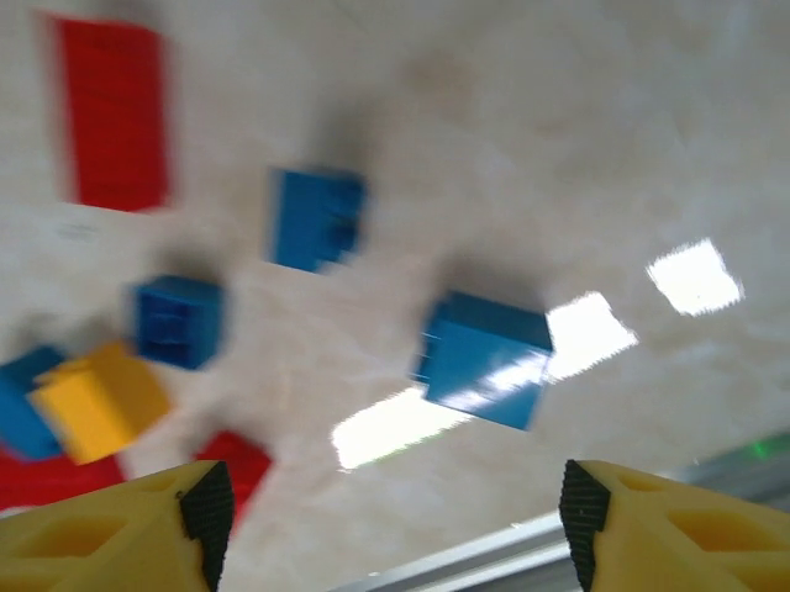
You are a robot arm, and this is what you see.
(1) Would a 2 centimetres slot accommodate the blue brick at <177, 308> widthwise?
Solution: no
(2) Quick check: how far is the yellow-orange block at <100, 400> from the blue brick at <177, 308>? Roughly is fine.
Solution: About 6 centimetres.
